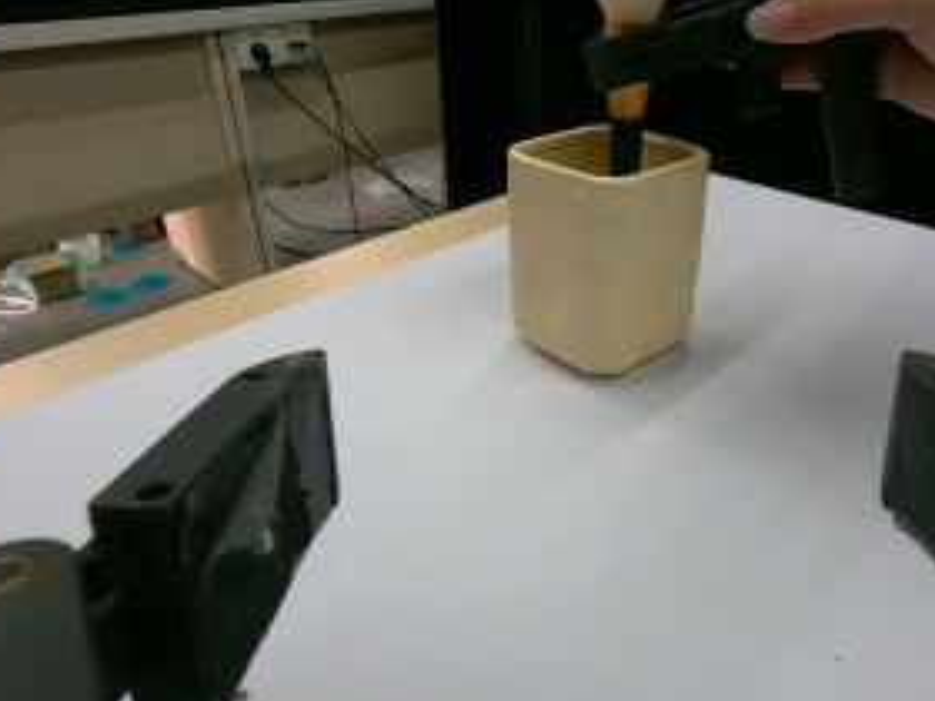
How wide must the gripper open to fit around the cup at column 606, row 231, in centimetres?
Approx. 9.9 centimetres.

